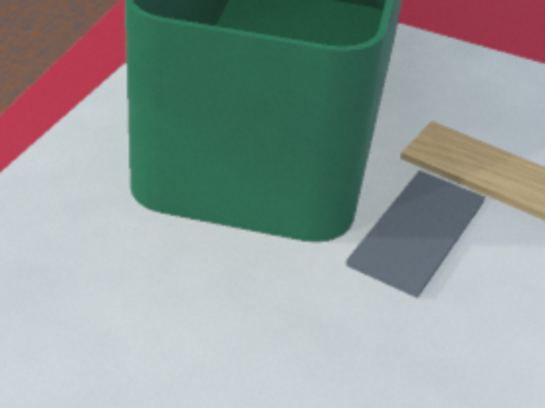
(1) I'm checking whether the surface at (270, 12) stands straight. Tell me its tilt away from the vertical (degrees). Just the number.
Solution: 90
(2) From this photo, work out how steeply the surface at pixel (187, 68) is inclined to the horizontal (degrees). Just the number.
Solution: 90
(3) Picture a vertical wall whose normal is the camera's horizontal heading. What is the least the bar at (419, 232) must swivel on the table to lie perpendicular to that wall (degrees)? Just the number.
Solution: 27
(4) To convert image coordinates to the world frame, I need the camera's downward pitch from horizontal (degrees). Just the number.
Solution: 40
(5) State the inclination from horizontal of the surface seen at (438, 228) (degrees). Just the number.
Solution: 0
